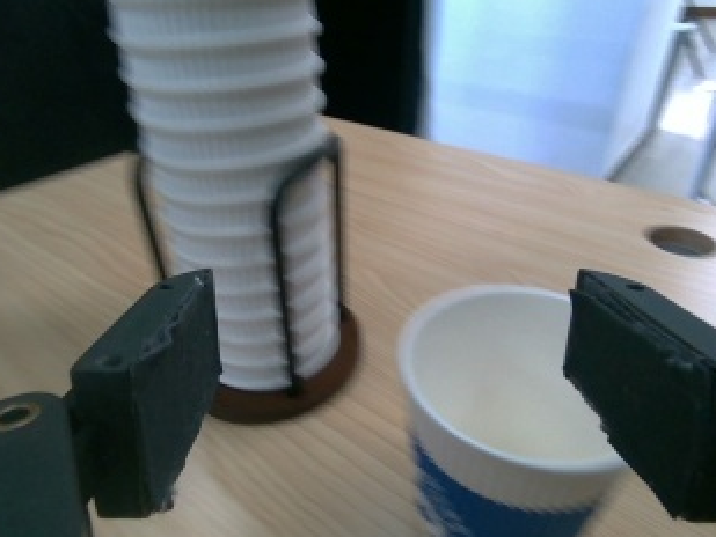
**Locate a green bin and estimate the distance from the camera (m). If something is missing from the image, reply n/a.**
n/a

**Does this frame include the cup? True or false?**
true

**need distance the point at 244,260 to the point at 633,427**
0.163 meters

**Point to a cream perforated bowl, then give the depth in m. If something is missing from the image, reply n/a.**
n/a

**Quick one: depth of the point at 61,172?**
1.223 meters

